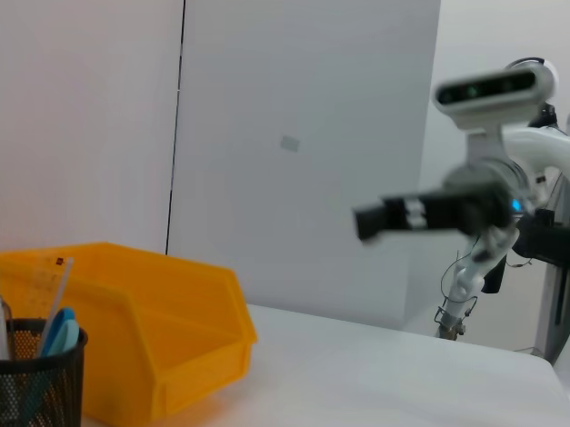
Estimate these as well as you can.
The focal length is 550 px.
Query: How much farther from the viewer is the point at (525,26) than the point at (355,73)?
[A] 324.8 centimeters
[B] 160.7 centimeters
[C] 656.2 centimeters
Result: B
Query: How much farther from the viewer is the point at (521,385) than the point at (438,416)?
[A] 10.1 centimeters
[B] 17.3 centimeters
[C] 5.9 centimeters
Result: A
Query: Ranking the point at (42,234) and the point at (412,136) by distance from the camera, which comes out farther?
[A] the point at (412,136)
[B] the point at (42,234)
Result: A
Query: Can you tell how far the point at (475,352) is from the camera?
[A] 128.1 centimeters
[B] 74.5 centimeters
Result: B
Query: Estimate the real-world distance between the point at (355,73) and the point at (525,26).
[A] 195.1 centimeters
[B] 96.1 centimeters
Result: A
